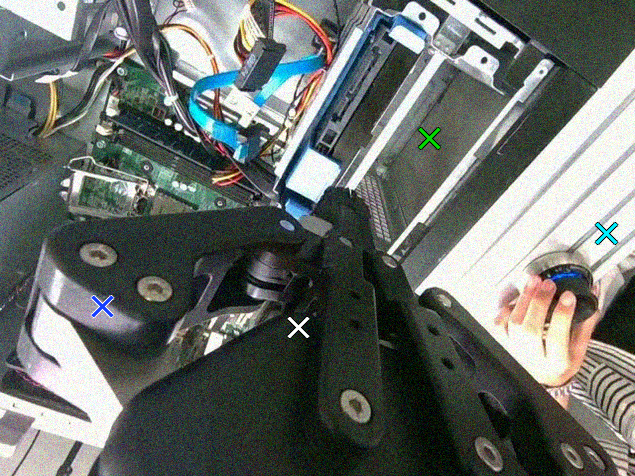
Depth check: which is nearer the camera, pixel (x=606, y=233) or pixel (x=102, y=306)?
It looks like pixel (x=102, y=306) is nearer.

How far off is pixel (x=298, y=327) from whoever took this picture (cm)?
Roughly 8.4 cm.

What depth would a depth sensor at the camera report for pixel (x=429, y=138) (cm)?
Close to 31.4 cm.

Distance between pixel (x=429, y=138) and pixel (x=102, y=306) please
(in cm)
Just about 29.4 cm.

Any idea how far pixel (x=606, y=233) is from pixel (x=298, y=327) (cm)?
It comes to 45.2 cm.

